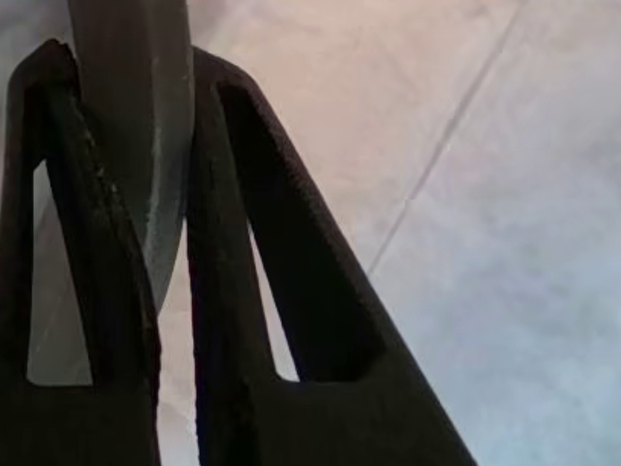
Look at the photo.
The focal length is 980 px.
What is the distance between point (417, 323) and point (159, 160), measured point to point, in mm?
566 mm
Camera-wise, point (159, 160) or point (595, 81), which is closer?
point (159, 160)
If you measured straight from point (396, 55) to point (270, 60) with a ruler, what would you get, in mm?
63 mm
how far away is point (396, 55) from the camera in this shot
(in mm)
497 mm
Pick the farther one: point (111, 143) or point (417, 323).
point (417, 323)
